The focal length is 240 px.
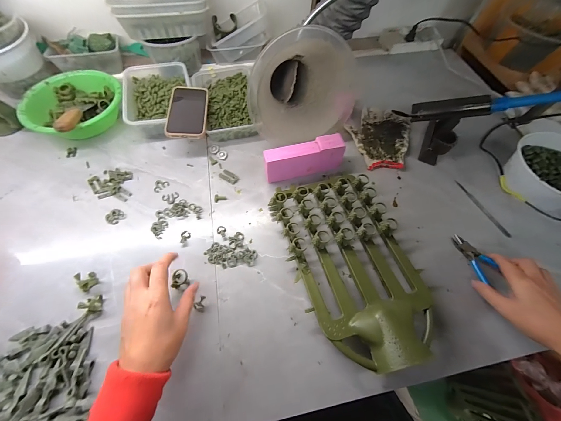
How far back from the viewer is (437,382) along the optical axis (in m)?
0.939

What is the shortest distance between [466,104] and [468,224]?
24.5 centimetres

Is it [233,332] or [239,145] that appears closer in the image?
[233,332]

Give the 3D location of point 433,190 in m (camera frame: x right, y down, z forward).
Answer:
(0.328, -0.042, 0.504)

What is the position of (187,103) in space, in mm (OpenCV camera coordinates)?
(-203, -233, 515)

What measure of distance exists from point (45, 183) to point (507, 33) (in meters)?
1.235

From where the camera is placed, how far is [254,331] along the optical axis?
366 millimetres

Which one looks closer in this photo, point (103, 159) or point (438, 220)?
point (438, 220)

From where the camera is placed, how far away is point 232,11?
65.9 cm

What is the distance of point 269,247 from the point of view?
43.8 centimetres

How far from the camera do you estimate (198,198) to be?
482 millimetres

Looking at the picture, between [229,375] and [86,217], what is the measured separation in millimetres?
389

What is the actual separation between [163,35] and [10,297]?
2.036 feet

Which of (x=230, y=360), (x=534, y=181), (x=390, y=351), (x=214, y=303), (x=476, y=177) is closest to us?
(x=390, y=351)

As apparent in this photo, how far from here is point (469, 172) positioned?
1.732 feet

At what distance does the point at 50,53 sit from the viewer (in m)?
0.595

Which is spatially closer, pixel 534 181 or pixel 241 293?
pixel 241 293

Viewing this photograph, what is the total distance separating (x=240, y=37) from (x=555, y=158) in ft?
2.638

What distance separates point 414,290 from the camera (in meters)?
0.365

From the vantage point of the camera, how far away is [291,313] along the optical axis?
38.1 centimetres

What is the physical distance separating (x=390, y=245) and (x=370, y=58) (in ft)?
2.165

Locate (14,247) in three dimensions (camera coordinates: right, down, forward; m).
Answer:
(-0.479, 0.066, 0.424)

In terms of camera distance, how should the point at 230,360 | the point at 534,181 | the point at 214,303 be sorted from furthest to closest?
the point at 534,181
the point at 214,303
the point at 230,360
